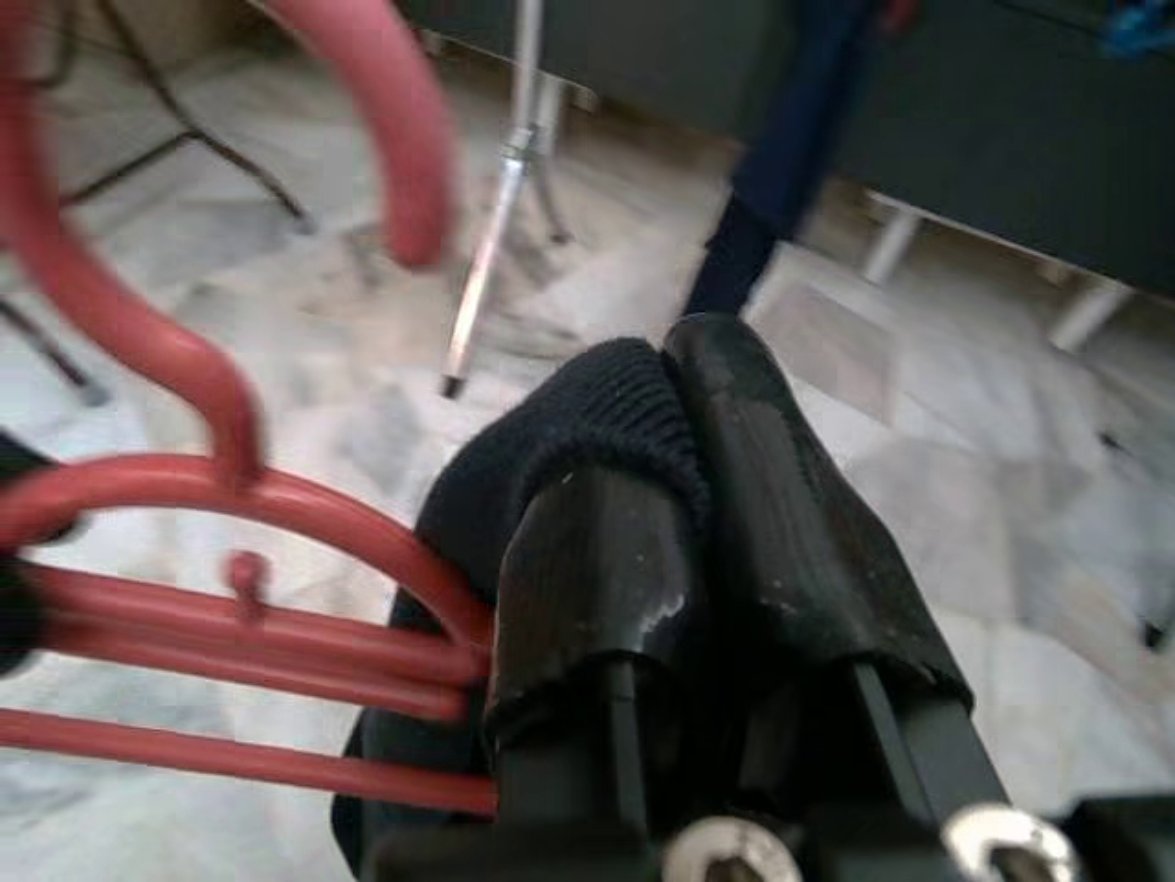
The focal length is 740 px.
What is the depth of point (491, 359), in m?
1.09
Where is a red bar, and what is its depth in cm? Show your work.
Location: (83, 638)
Edges: (48, 631), (466, 706)
Apparent size = √((466 - 48)² + (706 - 631)²) = 425 px
True size ≈ 7.4 cm
Depth = focal length · true size / apparent size = 740 · 7.4 / 425 = 12.9 cm
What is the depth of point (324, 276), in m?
1.13
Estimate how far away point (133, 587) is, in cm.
13.1
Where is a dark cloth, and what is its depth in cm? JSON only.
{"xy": [764, 188], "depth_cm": 82.2}
